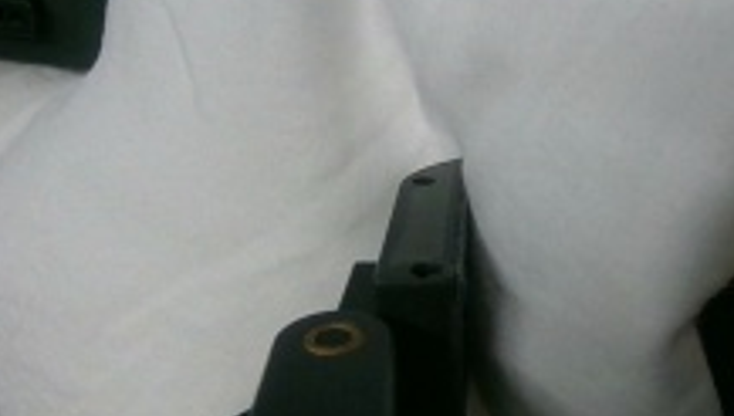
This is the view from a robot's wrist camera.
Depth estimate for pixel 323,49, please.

roughly 0.115 m

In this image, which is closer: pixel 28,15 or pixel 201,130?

pixel 201,130

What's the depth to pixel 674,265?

roughly 0.069 m

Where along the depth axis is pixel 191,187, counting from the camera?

roughly 0.131 m

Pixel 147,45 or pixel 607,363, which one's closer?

pixel 607,363

